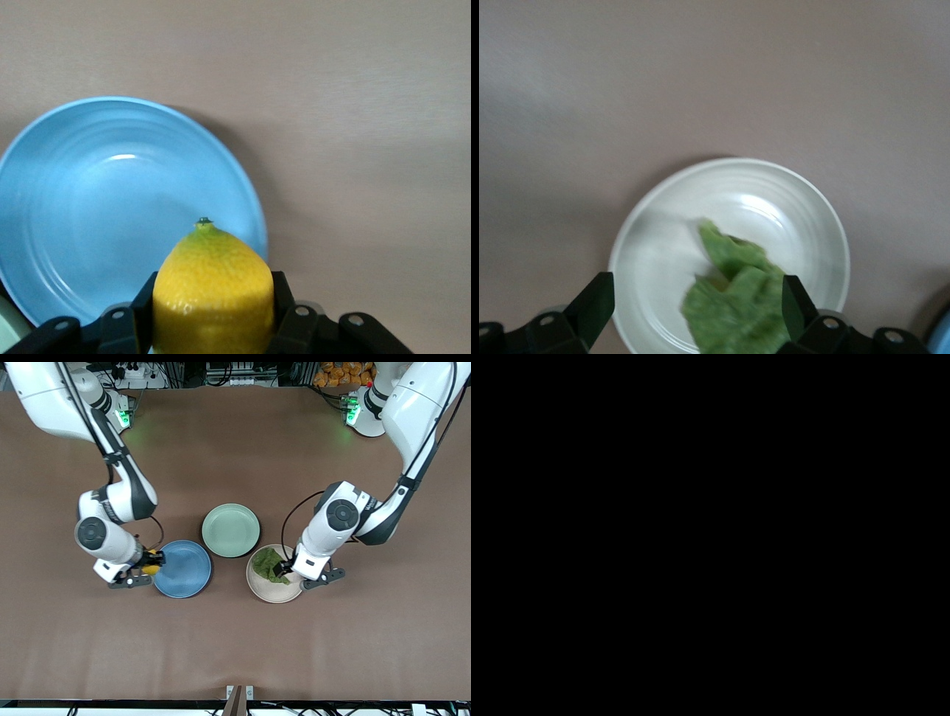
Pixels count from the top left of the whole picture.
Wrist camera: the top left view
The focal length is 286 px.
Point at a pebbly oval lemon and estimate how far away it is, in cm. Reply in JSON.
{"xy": [213, 296], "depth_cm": 11.0}
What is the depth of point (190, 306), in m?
0.110
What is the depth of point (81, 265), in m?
0.219
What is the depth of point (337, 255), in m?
0.211
